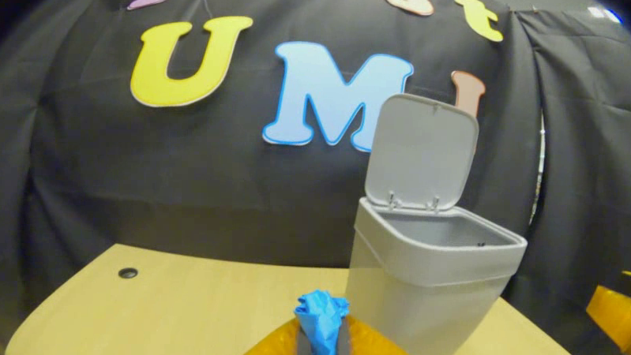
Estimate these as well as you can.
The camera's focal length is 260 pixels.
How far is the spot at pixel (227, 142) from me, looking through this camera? 23.3 inches.
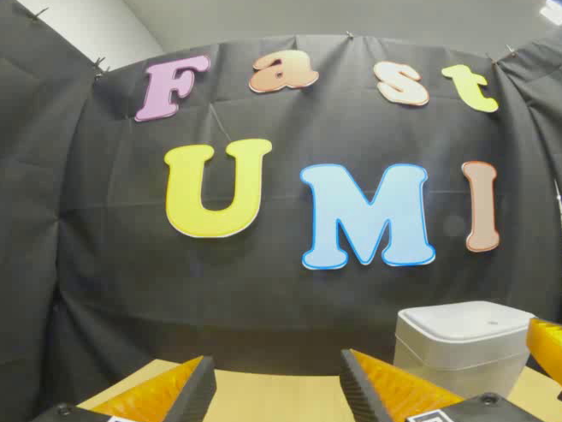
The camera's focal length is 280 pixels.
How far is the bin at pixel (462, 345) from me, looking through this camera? 10.1 inches.
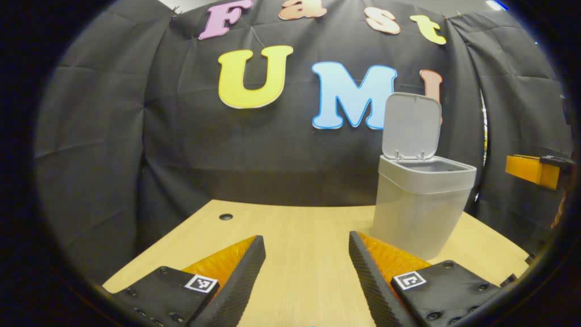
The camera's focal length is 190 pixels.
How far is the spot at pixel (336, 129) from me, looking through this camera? 27.5 inches.
